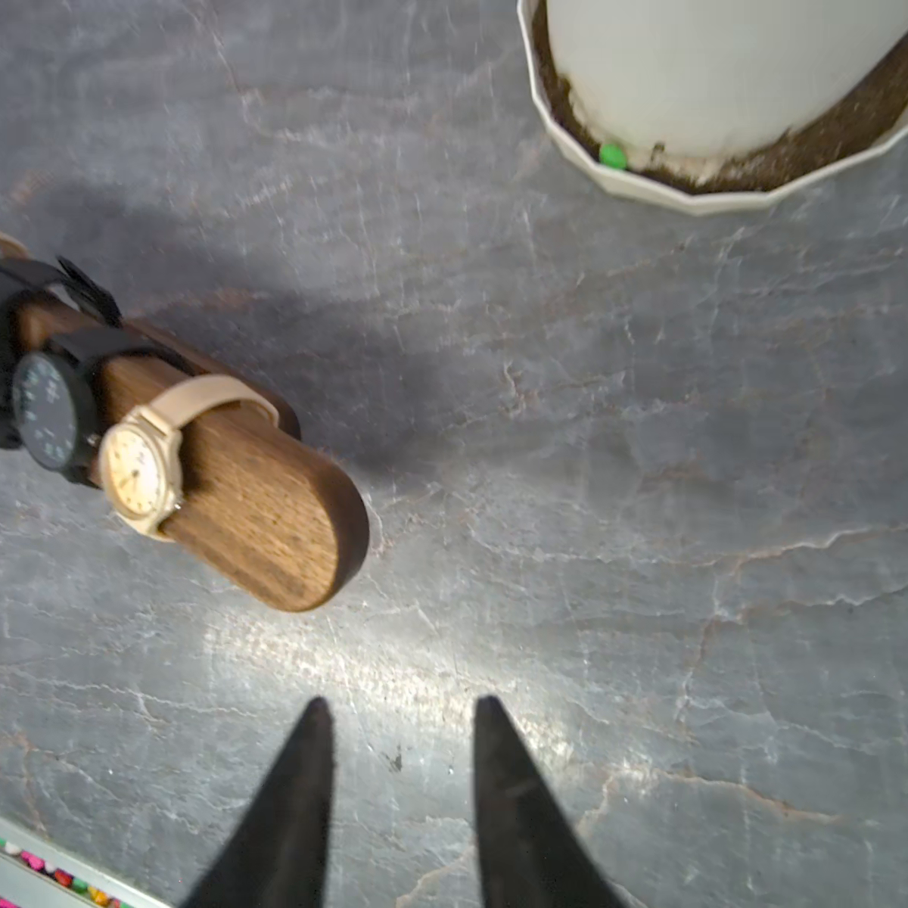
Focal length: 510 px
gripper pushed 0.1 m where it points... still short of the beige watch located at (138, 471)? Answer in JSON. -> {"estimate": false}
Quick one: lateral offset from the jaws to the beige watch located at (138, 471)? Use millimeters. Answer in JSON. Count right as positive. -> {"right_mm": -84}
